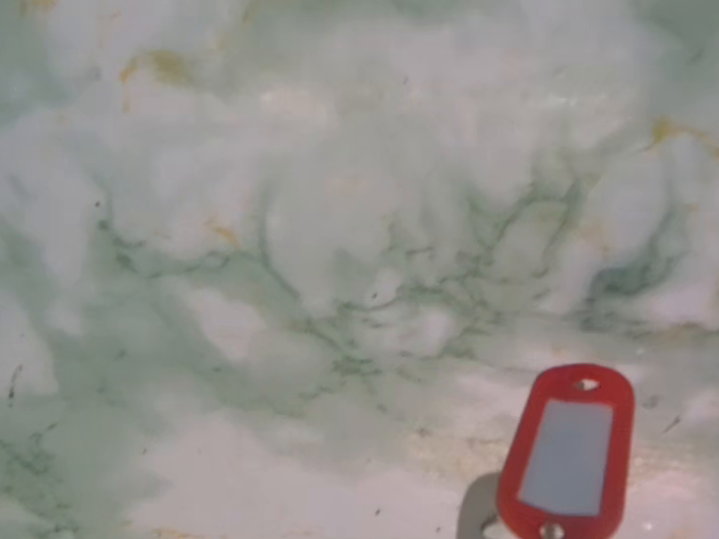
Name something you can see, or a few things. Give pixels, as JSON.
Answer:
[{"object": "red key tag", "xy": [566, 456]}, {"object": "small silver key", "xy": [478, 524]}]

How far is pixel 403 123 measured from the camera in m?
0.165

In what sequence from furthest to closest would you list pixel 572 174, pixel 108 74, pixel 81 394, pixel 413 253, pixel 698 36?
1. pixel 81 394
2. pixel 108 74
3. pixel 413 253
4. pixel 572 174
5. pixel 698 36

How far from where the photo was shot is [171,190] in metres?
0.200

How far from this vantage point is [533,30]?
145mm

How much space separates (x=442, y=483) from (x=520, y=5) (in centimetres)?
11.8

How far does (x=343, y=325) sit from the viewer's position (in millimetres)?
189

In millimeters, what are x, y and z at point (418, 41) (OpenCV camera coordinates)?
(15, -50, 158)

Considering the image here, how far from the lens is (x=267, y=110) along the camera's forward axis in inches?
7.12

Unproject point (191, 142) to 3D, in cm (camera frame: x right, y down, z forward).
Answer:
(-4.0, -3.2, 19.3)

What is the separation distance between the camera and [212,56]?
0.602 feet

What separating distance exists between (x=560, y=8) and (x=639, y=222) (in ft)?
0.159

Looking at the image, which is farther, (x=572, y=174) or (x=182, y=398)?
(x=182, y=398)

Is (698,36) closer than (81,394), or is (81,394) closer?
(698,36)

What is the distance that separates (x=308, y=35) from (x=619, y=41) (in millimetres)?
75

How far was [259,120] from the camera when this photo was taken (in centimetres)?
18.3

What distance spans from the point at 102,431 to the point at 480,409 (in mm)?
120

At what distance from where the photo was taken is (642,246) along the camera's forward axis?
14.7cm
